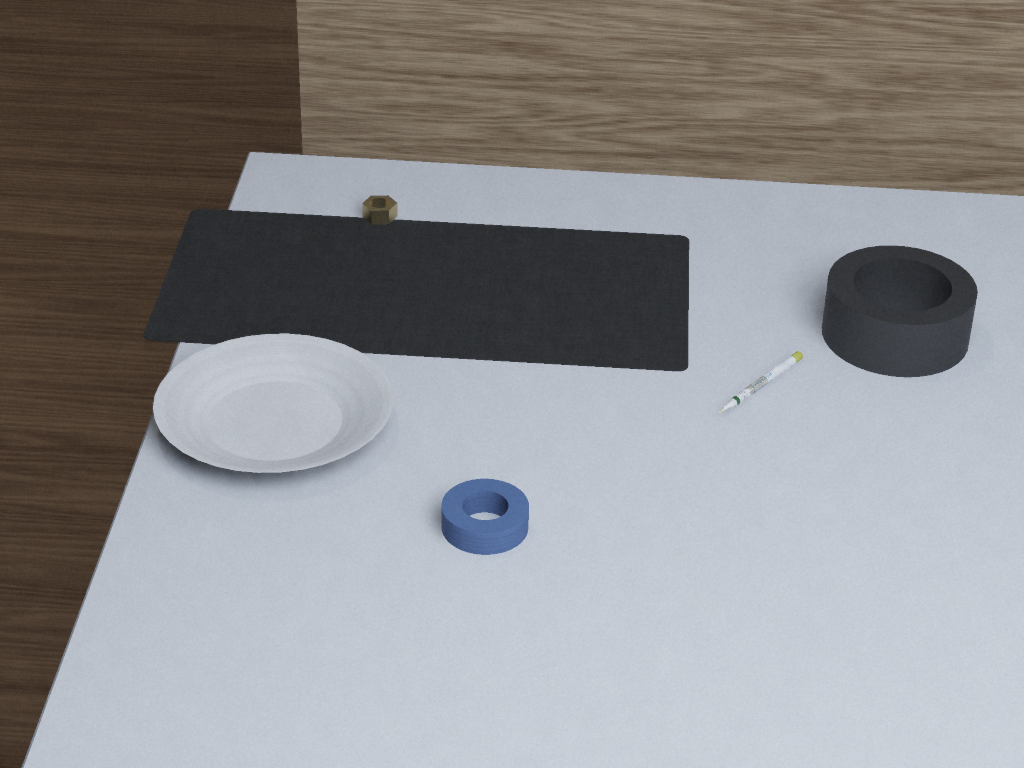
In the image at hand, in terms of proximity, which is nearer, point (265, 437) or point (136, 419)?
point (265, 437)

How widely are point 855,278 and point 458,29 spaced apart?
66.1 cm

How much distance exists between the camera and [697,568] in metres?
1.441

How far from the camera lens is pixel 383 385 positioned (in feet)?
5.158

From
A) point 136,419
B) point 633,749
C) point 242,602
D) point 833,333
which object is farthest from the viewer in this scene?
point 136,419

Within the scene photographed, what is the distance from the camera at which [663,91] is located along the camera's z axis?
7.206 feet

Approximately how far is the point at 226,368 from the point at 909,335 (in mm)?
515

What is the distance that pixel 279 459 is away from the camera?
4.999 ft

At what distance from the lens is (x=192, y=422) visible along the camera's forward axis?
5.084ft

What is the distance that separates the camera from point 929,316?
5.296 ft

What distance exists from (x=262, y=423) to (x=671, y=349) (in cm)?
32.6

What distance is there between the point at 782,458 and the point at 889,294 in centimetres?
22.7

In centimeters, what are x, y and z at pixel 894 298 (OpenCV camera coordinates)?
(30.5, -6.8, 170.3)

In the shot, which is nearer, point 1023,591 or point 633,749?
point 633,749

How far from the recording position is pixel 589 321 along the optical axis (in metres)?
1.685

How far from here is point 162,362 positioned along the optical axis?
10.144 ft

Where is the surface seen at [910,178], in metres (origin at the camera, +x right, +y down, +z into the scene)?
(0.417, -0.215, 2.232)

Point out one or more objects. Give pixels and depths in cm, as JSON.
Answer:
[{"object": "pen", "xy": [763, 380], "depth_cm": 161.3}, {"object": "plate", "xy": [273, 403], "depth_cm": 157.9}]
